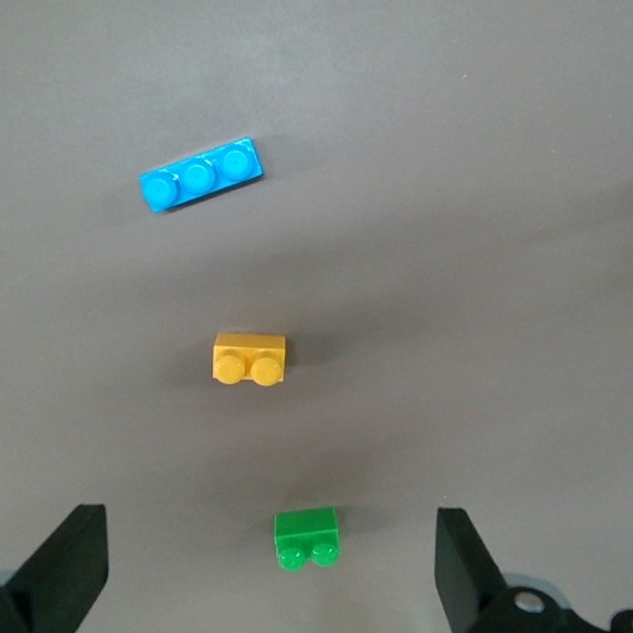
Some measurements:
> Give me the longest visible dimension of the yellow block at x=249, y=358. Answer in centimetres.
Around 6.4 cm.
> How wide is the green two-stud brick at x=305, y=540 where the fingers would close on it (centimetres)?
Around 6.4 cm.
> Range to the yellow block at x=249, y=358 (centimetres)?
Around 48.5 cm.
> In this image, which is closer: the blue three-stud brick at x=200, y=176 or the green two-stud brick at x=305, y=540?
The blue three-stud brick.
